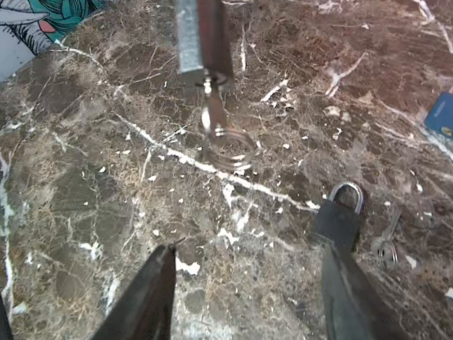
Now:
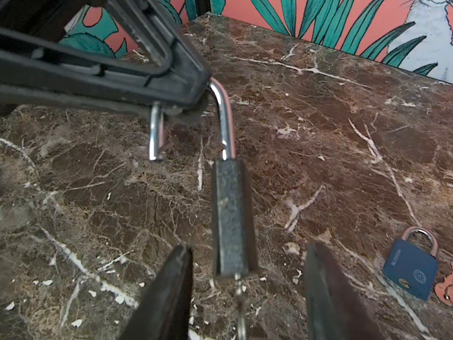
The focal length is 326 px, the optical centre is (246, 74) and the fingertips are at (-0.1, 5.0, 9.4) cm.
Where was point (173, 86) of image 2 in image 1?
out of view
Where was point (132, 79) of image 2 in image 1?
out of view
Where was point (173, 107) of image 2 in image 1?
out of view
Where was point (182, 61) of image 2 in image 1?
out of view
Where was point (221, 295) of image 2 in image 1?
[267, 152]
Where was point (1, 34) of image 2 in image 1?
out of view
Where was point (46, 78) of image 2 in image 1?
out of view
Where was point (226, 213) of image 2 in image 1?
[183, 24]
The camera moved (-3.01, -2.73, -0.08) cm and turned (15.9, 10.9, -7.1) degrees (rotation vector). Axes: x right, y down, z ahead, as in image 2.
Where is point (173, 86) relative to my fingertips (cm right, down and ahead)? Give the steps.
Same point in image 1: out of view, so can't triangulate
Depth by eye: about 10.4 cm
Right of the camera = (x - centre x) * depth / focal length = (173 - 246) * 10.4 / 326 = -2.3 cm
Down from the camera = (y - centre y) * depth / focal length = (86 - 74) * 10.4 / 326 = 0.4 cm
Offset = (right, down, depth) - fingertips = (-2.3, 0.4, 10.4) - (-0.1, 5.0, 9.4) = (-2.2, -4.6, 1.0) cm
Is that point where the fingertips would close? no
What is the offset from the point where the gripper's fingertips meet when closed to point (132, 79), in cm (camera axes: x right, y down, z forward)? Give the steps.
Same point in image 1: out of view, so can't triangulate
Depth by eye: about 10.1 cm
Right of the camera = (x - centre x) * depth / focal length = (132 - 246) * 10.1 / 326 = -3.5 cm
Down from the camera = (y - centre y) * depth / focal length = (79 - 74) * 10.1 / 326 = 0.2 cm
Offset = (right, down, depth) - fingertips = (-3.5, 0.2, 10.1) - (-0.1, 5.0, 9.4) = (-3.4, -4.8, 0.7) cm
Is that point where the fingertips would close? no
